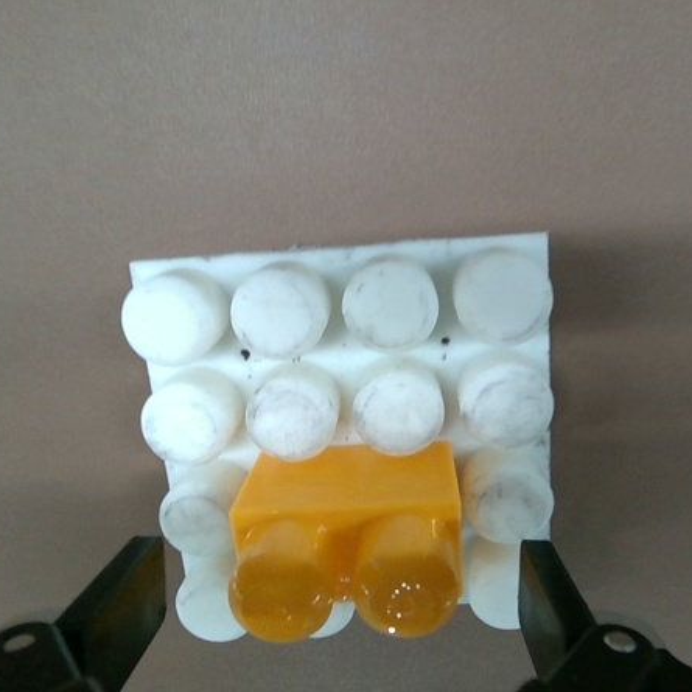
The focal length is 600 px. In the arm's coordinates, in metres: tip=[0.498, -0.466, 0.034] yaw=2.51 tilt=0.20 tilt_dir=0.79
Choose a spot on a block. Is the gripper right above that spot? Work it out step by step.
Block: at (347, 545)
Going straight down, the gripper lands at: (344, 553)
Error right in the picture ≈ 0.000 m
Error up in the picture ≈ 0.003 m
Picture right, in the arm's axes = (cos(yaw), sin(yaw)) = (cos(2.51), sin(2.51)) = (-0.807, 0.590)
Picture up, in the arm's axes = (-sin(yaw), cos(yaw)) = (-0.590, -0.807)
Move = error right * picture right + error up * picture up = 0.000 * (-0.807, 0.590) + 0.003 * (-0.590, -0.807) = (-0.002, -0.002) m
Goal = tip + move = (0.498, -0.466) + (-0.002, -0.002) = (0.496, -0.468) m
Distance to move = sqrt((-0.002)^2 + (-0.002)^2) = 0.003 m
Lined up (within 0.02 m)? 0.003 < 0.02, so yes
